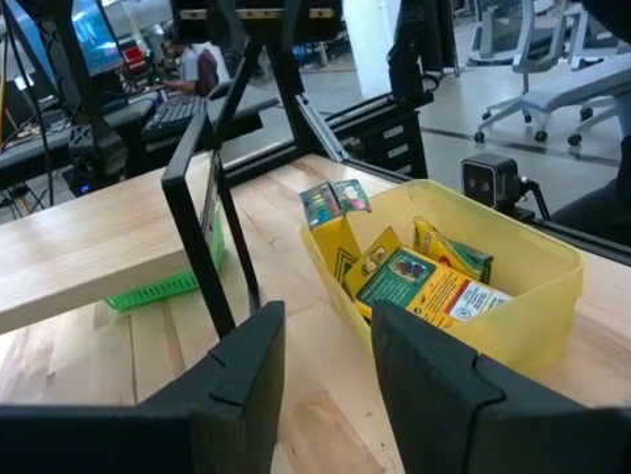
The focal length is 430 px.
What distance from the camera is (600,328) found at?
0.273m

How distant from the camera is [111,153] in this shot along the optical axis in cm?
67.1

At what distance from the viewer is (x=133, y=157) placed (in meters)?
1.026

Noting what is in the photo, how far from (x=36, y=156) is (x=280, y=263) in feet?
2.858

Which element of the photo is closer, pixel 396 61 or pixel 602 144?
pixel 396 61

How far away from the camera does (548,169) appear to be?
2148 millimetres

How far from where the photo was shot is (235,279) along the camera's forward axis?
44.2 centimetres

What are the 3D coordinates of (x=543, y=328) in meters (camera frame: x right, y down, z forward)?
(0.127, 0.051, 0.244)

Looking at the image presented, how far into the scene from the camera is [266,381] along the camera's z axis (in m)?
0.072

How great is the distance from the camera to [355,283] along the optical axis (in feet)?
1.048

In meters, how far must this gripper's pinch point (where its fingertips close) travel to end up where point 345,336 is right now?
0.219

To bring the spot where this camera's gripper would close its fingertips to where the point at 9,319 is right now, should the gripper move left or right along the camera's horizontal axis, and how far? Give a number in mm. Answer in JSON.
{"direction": "left", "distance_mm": 156}

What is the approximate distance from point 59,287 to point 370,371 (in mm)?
195

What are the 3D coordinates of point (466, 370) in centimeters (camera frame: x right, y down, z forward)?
(2.4, 2.2, 7.0)

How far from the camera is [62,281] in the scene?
21.1cm

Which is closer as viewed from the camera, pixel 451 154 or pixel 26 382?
pixel 26 382

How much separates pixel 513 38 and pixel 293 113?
2.445 m

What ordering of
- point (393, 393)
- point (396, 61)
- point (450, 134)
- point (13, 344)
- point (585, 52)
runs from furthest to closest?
point (450, 134), point (585, 52), point (396, 61), point (13, 344), point (393, 393)

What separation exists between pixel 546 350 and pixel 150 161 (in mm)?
999

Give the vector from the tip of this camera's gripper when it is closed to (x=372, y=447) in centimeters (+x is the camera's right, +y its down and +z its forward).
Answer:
(2.7, 9.4, 12.2)

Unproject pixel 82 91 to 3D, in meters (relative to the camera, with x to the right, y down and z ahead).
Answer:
(-0.345, -0.215, 0.609)

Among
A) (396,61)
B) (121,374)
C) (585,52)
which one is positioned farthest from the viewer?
(585,52)

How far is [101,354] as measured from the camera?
1.295 ft

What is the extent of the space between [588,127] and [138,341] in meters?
2.663

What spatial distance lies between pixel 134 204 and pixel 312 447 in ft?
0.642

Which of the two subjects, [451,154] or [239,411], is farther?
[451,154]

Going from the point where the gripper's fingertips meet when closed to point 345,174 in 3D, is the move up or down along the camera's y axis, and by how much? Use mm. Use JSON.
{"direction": "up", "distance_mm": 113}
